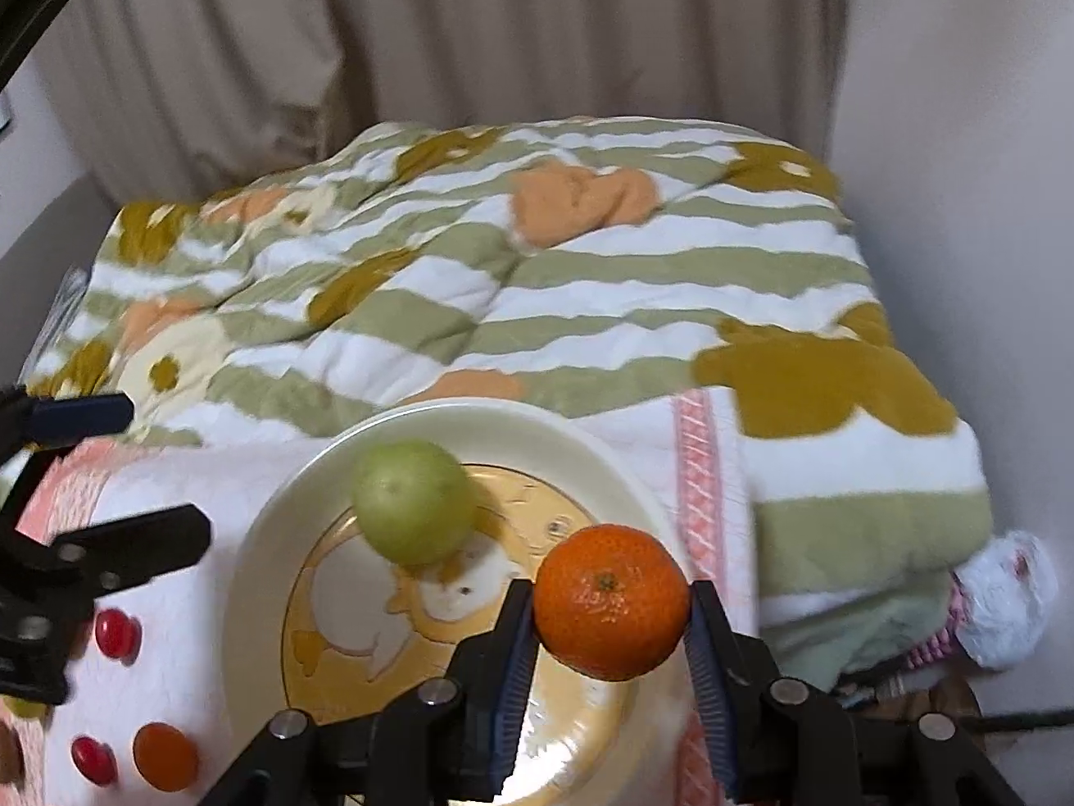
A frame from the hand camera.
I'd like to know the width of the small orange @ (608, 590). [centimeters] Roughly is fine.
~3 centimeters

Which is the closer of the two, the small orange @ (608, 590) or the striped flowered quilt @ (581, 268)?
The small orange

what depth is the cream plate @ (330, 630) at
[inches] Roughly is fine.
~8 inches

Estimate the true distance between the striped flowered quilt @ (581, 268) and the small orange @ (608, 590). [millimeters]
~598 millimeters

